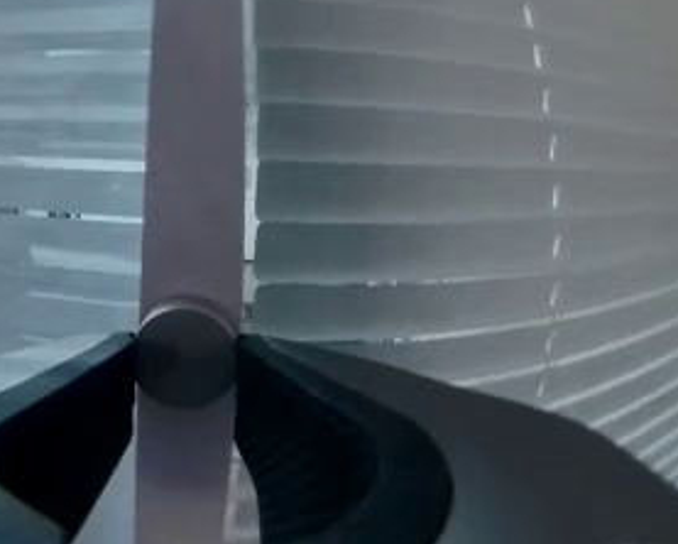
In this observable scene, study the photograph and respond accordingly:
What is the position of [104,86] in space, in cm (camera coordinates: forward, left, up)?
(13.6, 10.9, 8.6)

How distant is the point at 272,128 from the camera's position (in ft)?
0.504

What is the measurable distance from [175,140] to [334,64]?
3.87 inches

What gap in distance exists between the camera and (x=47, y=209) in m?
0.139

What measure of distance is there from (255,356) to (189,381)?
0.97 inches

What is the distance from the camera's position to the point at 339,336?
0.181m

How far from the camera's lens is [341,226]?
6.77 inches

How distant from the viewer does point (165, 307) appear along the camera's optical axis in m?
0.099

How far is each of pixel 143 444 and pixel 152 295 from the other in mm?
49

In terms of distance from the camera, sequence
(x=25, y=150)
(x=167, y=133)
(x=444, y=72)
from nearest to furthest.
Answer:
(x=167, y=133), (x=25, y=150), (x=444, y=72)

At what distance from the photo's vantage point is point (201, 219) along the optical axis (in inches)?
4.06

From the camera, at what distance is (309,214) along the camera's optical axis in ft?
0.545

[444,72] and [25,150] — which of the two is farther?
[444,72]

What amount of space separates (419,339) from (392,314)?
20mm

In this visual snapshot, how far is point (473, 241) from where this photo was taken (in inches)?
7.69

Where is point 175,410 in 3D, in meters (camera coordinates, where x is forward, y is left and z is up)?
(0.108, 0.046, -0.044)

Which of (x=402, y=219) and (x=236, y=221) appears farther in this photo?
(x=402, y=219)
